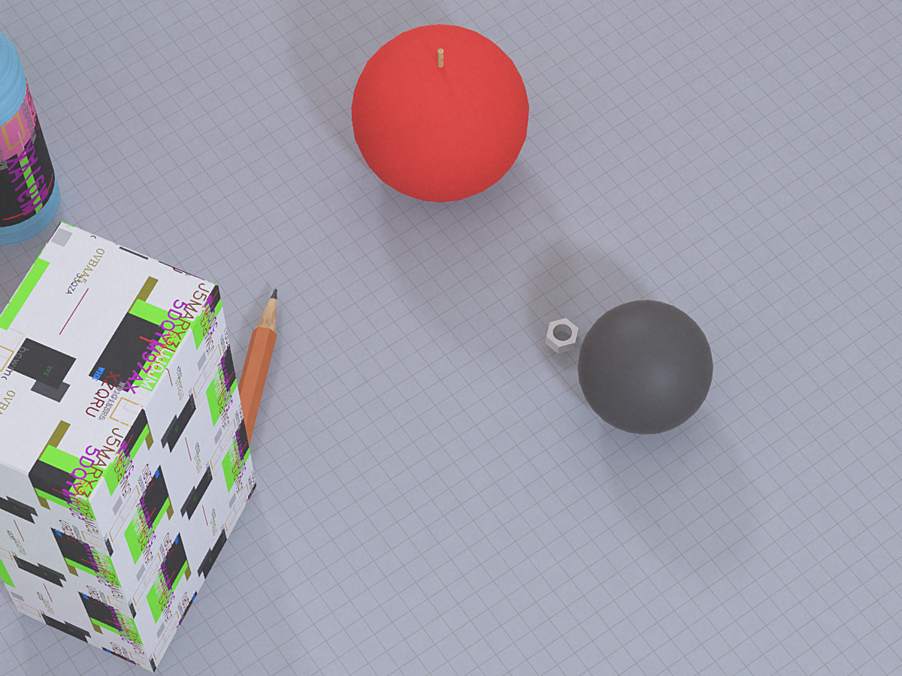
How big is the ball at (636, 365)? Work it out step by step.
Actual span ~ 5.5 cm
Endpoints: (578, 357), (712, 376)
Span in pixels = sqrt((712 - 578)**2 + (376 - 357)**2) = 135 px
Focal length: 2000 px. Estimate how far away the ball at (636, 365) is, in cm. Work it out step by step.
Depth = focal length * actual span / span in pixels = 2000 * 5.5 / 135 = 81.5 cm
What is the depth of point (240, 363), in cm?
87.4
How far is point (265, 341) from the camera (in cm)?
86.8
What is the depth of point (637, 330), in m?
0.819
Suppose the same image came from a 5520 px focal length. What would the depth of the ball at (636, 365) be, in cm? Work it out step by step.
Depth = focal length * actual span / span in pixels = 5520 * 5.5 / 135 = 224.9 cm
